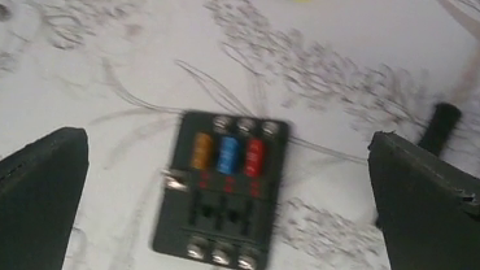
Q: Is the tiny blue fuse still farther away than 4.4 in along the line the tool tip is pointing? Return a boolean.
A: False
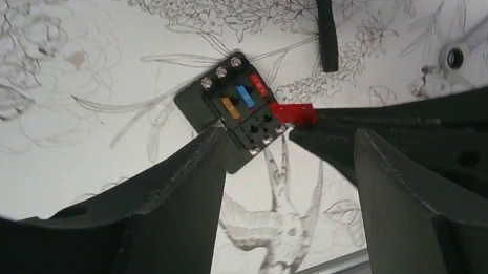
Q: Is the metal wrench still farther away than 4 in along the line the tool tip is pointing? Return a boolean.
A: True
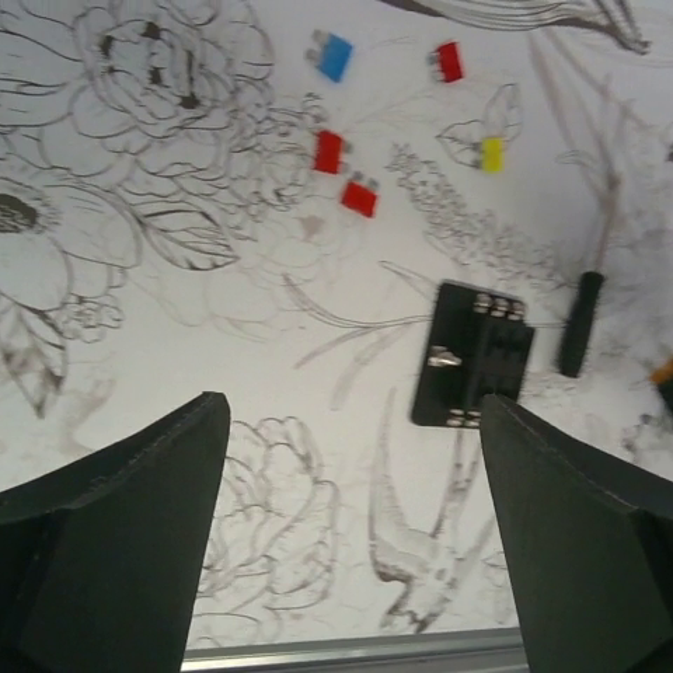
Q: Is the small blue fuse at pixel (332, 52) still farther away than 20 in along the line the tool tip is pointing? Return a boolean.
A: False
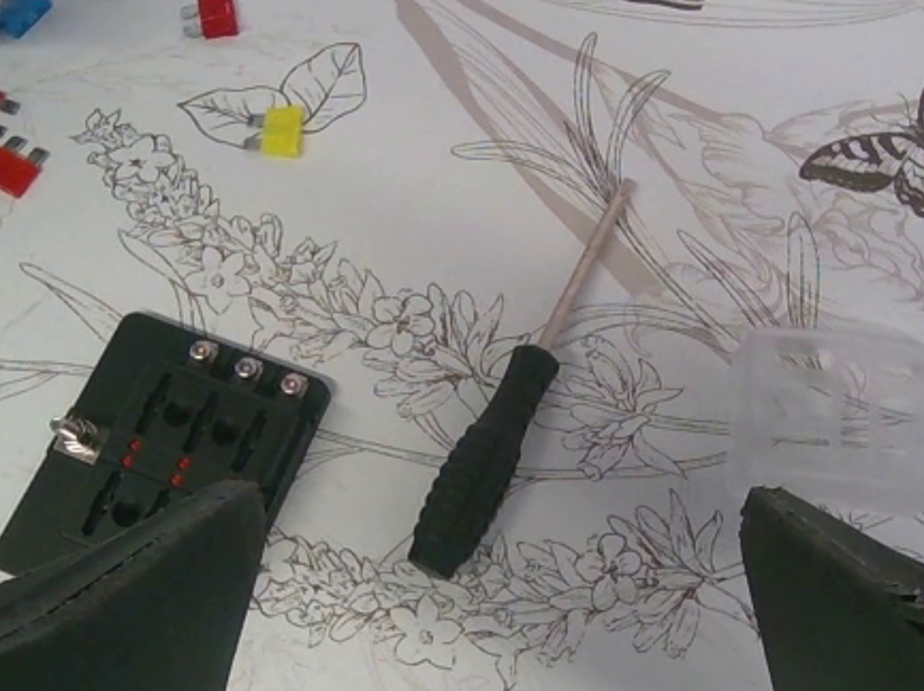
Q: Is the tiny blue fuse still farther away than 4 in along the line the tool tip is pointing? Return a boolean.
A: True
